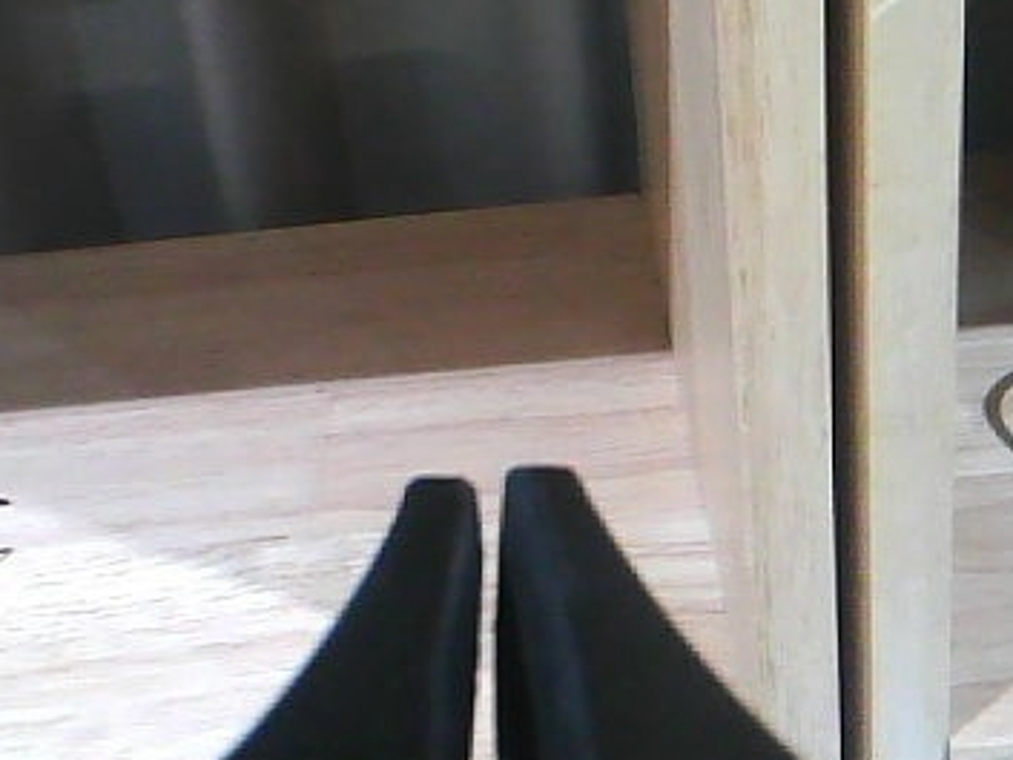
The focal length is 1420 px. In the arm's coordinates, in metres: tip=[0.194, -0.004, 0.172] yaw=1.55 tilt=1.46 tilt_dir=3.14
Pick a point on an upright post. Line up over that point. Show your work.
Upright post: at (810, 164)
Where the gripper would land: below the image
Gap right in the image: about 0.053 m
Gap up in the image: about 0.124 m
Image right, in the arm's axes = (cos(yaw), sin(yaw)) = (cos(1.55), sin(1.55)) = (0.021, 1.000)
Image up, in the arm's axes = (-sin(yaw), cos(yaw)) = (-1.000, 0.021)
Move = gap right * image right + gap up * image up = 0.053 * (0.021, 1.000) + 0.124 * (-1.000, 0.021) = (-0.123, 0.056) m
Goal = tip + move = (0.194, -0.004) + (-0.123, 0.056) = (0.071, 0.052) m
Length of the move = sqrt((-0.123)^2 + 0.056^2) = 0.135 m
Lined up already (within 0.02 m)? 0.135 >= 0.02, so no
